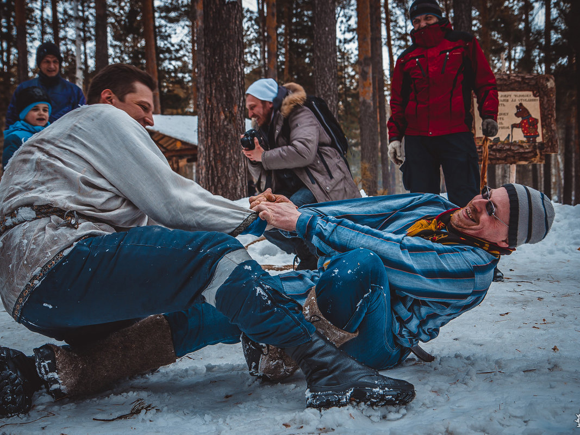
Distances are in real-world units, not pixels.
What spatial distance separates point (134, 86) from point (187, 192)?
2.46 ft

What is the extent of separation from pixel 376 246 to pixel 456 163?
2299 mm

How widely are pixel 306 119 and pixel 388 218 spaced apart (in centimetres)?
145

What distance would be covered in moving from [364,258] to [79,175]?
4.04 ft

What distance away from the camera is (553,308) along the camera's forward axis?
2991 mm

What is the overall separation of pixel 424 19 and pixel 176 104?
1580 cm

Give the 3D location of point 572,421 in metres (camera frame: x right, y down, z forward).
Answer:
(0.88, 0.64, 1.30)

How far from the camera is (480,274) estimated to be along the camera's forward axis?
1746 mm

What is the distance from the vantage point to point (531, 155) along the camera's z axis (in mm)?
7038

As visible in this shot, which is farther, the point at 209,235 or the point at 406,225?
the point at 406,225

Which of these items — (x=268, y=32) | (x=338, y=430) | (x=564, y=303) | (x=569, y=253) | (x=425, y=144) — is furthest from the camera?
(x=268, y=32)

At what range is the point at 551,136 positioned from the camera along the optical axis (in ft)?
23.3

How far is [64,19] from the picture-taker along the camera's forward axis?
57.4 ft

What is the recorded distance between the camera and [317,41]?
29.4ft

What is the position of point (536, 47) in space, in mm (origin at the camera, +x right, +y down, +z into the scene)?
(8889, -6126, 14900)

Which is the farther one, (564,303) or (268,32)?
(268,32)

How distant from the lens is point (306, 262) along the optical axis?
11.0ft

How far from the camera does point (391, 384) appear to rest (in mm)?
1558

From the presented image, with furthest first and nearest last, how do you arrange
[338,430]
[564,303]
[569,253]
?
[569,253]
[564,303]
[338,430]

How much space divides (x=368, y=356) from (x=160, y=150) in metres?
1.36

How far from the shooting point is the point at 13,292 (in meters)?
1.55

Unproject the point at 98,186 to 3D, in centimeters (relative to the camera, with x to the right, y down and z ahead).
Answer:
(-82, -13, 171)

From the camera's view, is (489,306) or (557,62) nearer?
(489,306)
